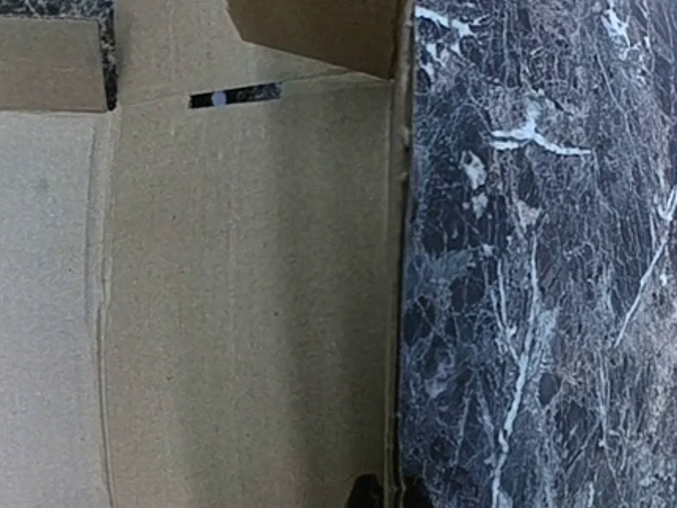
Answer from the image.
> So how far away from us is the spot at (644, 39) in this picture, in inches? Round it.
around 11 in
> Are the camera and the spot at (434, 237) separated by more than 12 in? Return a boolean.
false
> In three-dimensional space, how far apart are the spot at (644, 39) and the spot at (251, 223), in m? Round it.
around 0.29 m
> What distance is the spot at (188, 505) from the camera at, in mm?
around 155 mm
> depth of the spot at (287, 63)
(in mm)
around 147 mm
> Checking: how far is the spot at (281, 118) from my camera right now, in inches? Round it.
around 6 in
